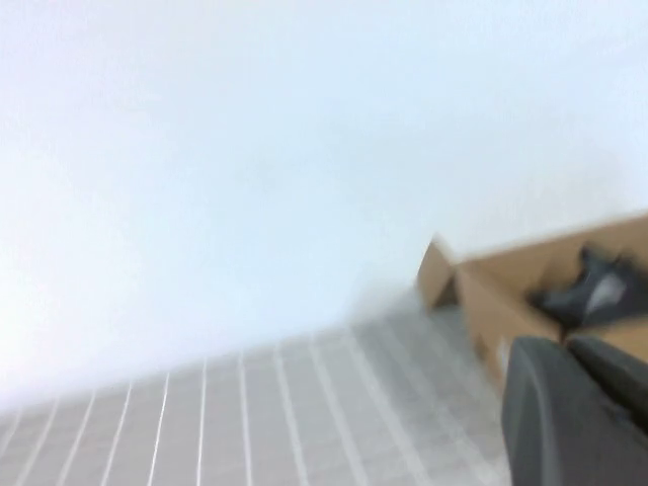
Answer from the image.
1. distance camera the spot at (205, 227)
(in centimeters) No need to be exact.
76
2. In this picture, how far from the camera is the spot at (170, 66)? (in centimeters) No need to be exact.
68
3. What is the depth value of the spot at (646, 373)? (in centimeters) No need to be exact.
10
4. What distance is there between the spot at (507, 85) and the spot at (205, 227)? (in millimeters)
413
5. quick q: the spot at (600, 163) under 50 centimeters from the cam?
nope
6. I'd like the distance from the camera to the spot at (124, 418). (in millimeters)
741
